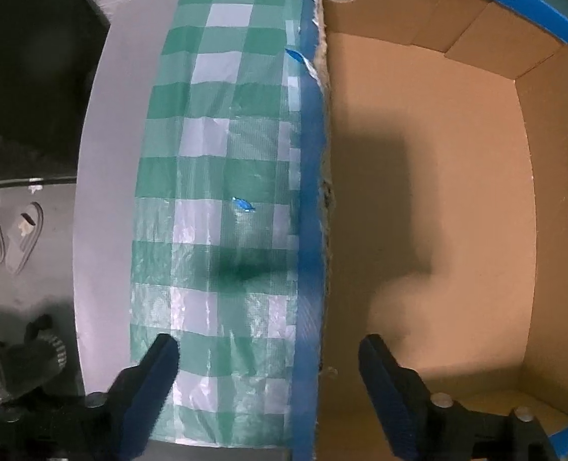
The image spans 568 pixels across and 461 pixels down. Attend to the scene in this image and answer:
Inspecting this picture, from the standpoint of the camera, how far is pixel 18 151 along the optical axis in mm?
460

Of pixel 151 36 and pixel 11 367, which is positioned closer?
pixel 151 36

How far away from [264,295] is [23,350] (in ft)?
2.933

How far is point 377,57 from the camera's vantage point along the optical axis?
21.4cm

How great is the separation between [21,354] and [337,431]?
905 millimetres

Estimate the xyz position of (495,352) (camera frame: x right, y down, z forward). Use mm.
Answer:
(183, 99, 203)

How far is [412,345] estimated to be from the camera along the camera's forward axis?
0.200 m

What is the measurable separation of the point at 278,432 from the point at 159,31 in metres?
0.337

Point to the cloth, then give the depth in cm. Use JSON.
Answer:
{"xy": [218, 143], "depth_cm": 20.3}

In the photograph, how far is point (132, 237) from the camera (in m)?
0.196

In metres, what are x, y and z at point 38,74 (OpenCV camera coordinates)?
(-0.504, -0.347, 0.432)

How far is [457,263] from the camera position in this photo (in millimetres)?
206

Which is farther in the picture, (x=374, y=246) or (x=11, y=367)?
(x=11, y=367)

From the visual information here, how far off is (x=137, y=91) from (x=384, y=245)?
0.217m

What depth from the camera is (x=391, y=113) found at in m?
0.210

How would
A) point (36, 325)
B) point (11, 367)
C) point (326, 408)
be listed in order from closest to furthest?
point (326, 408) < point (11, 367) < point (36, 325)

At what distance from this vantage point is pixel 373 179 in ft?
0.676

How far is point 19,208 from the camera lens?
86.7 centimetres
